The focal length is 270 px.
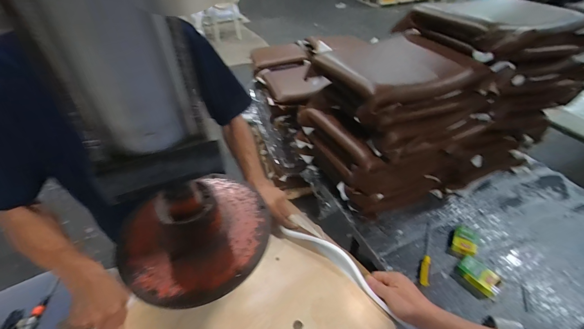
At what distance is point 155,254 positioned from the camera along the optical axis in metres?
0.25

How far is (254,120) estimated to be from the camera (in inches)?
94.31

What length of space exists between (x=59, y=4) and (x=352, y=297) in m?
0.60

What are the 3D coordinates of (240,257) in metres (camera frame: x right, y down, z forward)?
(-0.047, 0.085, 0.249)

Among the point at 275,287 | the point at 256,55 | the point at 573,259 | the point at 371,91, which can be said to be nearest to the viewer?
the point at 275,287

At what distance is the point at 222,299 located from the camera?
21.06 inches

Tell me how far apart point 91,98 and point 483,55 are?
1055mm

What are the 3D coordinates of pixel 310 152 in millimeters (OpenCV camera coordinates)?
(86, -57, 1290)

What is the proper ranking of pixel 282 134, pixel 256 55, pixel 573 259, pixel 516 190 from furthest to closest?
pixel 256 55
pixel 282 134
pixel 516 190
pixel 573 259

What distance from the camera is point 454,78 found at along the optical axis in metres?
0.90

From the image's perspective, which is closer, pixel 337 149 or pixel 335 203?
pixel 337 149

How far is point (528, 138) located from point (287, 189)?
4.790 ft

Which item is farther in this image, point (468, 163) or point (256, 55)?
point (256, 55)

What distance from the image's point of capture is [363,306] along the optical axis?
1.781 ft

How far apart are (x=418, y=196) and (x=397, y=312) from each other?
2.759 ft

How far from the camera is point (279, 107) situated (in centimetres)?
162.6

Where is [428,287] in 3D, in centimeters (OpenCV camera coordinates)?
(47.8, 42.9, 95.7)

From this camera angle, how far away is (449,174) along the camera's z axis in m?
1.14

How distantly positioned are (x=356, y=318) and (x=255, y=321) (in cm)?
19.2

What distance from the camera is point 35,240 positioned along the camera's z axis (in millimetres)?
510

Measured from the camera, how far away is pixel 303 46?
228.1cm

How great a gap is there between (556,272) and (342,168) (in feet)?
2.70

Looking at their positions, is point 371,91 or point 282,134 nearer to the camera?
point 371,91
